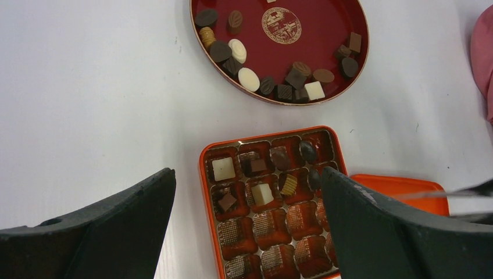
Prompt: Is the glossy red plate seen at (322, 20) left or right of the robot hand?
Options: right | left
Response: right

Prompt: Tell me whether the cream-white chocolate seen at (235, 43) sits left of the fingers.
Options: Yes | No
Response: Yes

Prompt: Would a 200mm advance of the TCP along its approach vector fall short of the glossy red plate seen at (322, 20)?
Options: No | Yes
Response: Yes

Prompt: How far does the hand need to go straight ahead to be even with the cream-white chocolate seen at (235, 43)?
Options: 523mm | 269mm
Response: 269mm

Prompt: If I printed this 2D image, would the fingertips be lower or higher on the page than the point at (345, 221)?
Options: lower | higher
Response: higher

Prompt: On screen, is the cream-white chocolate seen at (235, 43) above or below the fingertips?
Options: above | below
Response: above

